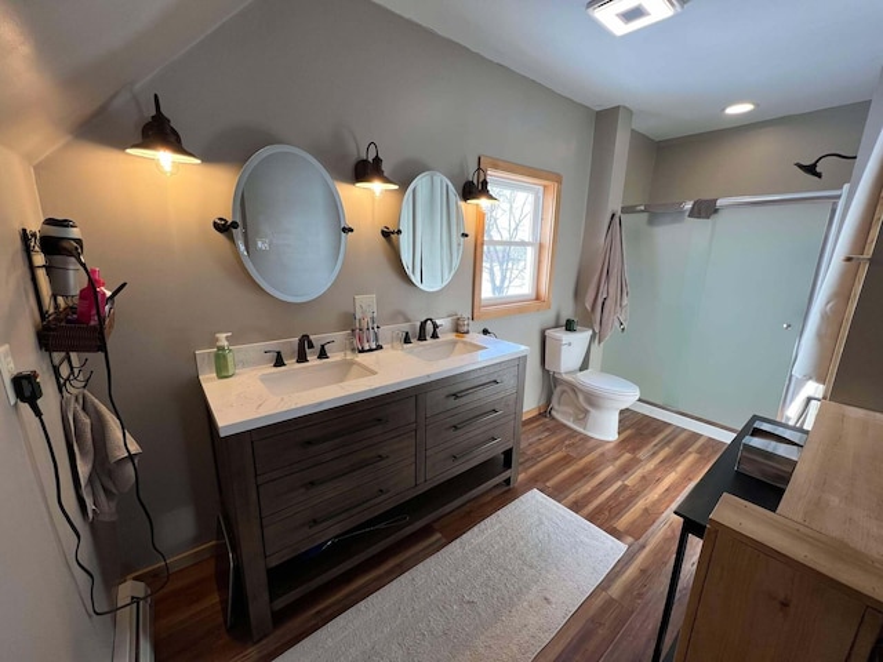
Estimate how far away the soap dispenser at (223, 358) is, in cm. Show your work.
Opposite edges: (222, 332), (226, 378)
Real span ≈ 19.0 cm
Apparent span = √((226 − 222)² + (378 − 332)²) = 46 px
Focal length ≈ 350 px
Depth = focal length × real span / apparent span = 350 × 19.0 / 46 = 144.6 cm
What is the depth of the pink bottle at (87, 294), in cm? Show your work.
Opposite edges: (96, 267), (88, 324)
Real span ≈ 15.4 cm
Apparent span = √((96 − 88)² + (324 − 267)²) = 58 px
Depth = focal length × real span / apparent span = 350 × 15.4 / 58 = 92.9 cm
